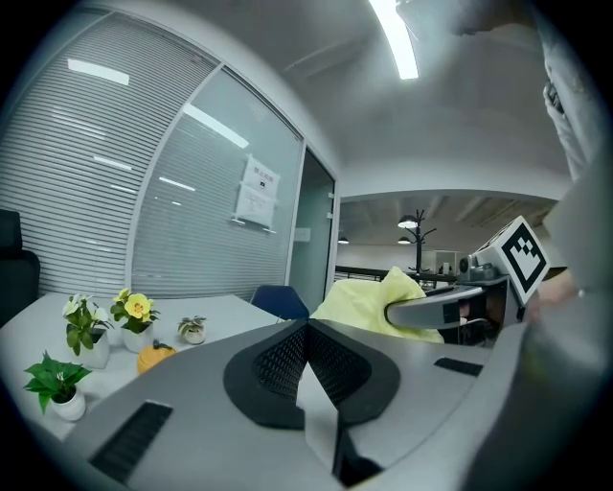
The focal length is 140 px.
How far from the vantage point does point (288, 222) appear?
4.385 ft

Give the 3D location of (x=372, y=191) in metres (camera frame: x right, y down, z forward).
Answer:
(1.041, -0.889, 2.109)

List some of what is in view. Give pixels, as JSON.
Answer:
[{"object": "cloth", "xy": [374, 301]}]

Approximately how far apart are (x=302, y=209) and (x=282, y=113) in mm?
1424

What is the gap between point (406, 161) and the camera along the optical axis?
1.84 m

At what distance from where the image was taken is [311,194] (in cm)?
235.0

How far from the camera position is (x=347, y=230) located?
135.92 inches

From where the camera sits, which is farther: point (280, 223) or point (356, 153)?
point (356, 153)

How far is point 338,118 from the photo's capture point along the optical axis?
2008 millimetres

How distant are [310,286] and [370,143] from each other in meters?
2.77

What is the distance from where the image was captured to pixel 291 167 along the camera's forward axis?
1.34m

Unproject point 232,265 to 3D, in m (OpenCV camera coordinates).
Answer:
(-0.492, 0.121, 0.883)

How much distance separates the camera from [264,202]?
107.3 centimetres

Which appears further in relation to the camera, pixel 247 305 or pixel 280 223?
pixel 280 223

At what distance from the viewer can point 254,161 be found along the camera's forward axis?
0.96 m

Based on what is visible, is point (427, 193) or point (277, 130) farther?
point (427, 193)

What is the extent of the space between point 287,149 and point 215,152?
0.78 meters

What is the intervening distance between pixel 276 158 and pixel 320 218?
1260 millimetres
